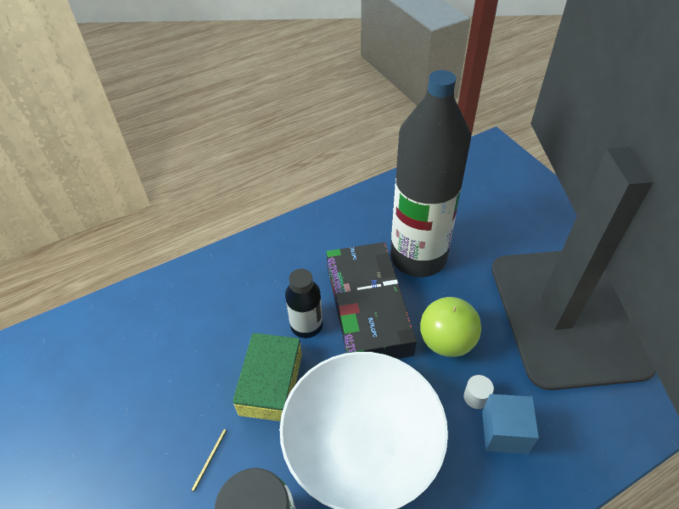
Prompt: Guess how far the spot at pixel x=244, y=215 is from the lens.
a: 1.45 meters
b: 2.07 meters
c: 0.70 meters
d: 1.01 meters
Response: b: 2.07 meters

Prompt: Say the depth of the spot at pixel x=290, y=285.
a: 1.61 meters
b: 0.70 meters
c: 0.46 meters
d: 1.06 meters
Response: b: 0.70 meters

Prompt: What's the depth of the monitor @ x=620, y=211 in this frame?
a: 0.27 meters
b: 0.58 meters
c: 1.24 meters
Response: b: 0.58 meters

Prompt: Order the bottle @ x=304, y=304 and the spot at pixel x=445, y=262 by distance to the camera: which is closest?
a: the bottle @ x=304, y=304
b: the spot at pixel x=445, y=262
Response: a: the bottle @ x=304, y=304

